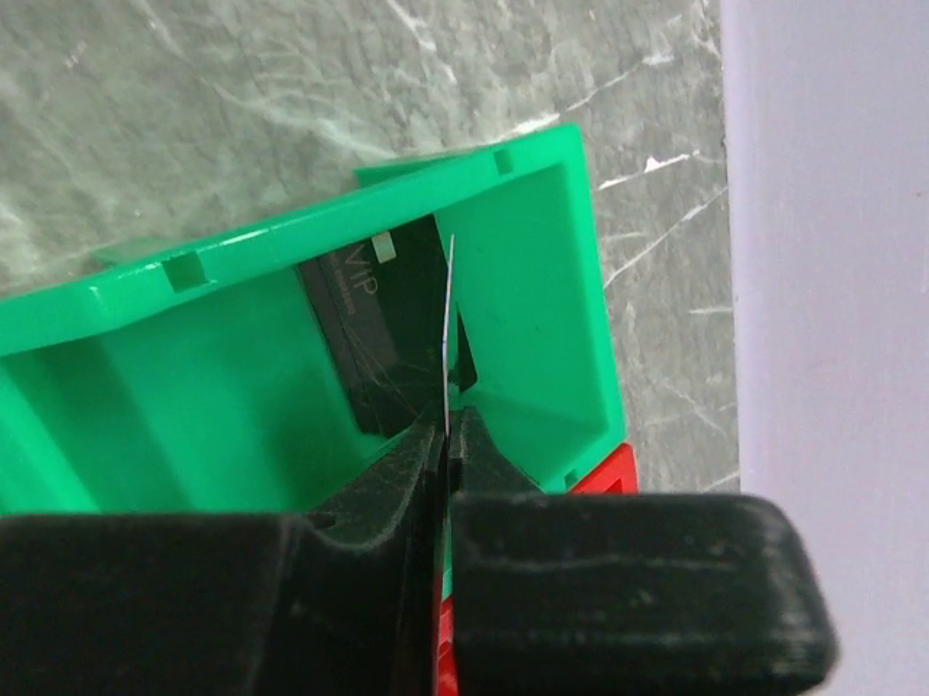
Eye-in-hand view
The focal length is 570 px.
How much approach distance remains between the fingertips and the black VIP credit card?
Answer:
8 centimeters more.
Looking down from my wrist, is the black VIP credit card off to my left?
Answer:
yes
